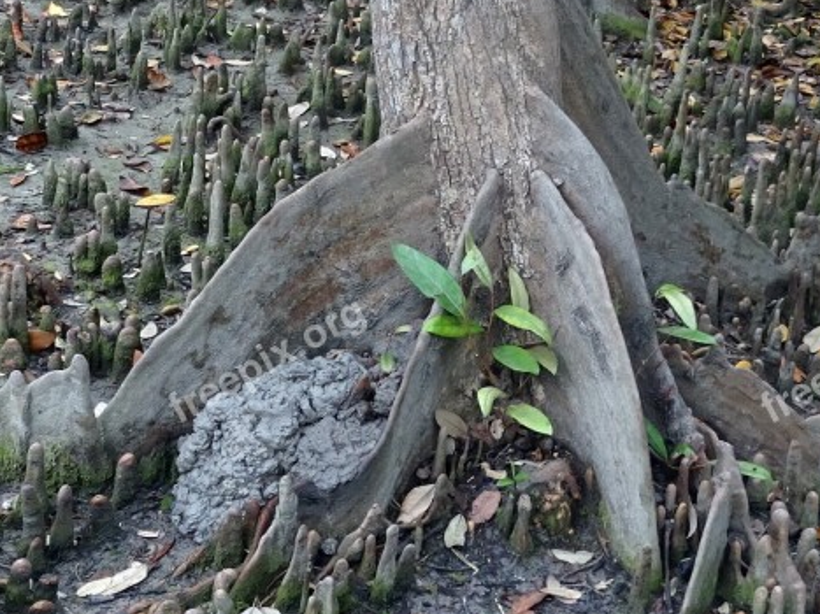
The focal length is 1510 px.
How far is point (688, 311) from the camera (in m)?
4.76
